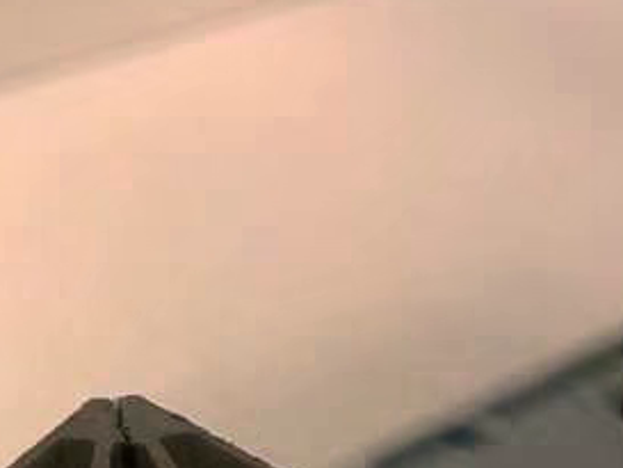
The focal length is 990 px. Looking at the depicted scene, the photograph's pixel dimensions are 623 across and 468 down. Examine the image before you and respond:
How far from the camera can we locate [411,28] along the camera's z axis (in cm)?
71.9

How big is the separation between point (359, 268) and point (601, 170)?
0.571 feet

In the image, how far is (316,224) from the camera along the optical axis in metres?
0.58

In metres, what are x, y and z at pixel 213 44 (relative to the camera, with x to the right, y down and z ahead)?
(-0.067, -0.128, 0.676)

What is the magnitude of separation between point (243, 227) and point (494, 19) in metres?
0.27

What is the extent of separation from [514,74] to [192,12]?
21.2 centimetres

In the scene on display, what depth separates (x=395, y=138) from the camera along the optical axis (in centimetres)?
64.1

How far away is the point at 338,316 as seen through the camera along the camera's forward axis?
53.8 centimetres

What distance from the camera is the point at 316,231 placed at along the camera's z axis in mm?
577

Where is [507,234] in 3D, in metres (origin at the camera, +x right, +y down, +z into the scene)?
(0.104, 0.001, 0.598)

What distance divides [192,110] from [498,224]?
0.629ft

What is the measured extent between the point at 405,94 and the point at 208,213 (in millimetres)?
169

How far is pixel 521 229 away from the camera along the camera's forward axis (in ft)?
1.98

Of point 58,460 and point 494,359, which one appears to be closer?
point 58,460

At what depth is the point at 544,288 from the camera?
1.881 ft

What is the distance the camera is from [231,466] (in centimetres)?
11.1

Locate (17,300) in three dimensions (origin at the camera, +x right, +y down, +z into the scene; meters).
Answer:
(-0.154, 0.035, 0.505)

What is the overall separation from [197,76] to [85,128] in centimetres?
8.9

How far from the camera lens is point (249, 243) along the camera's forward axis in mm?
561
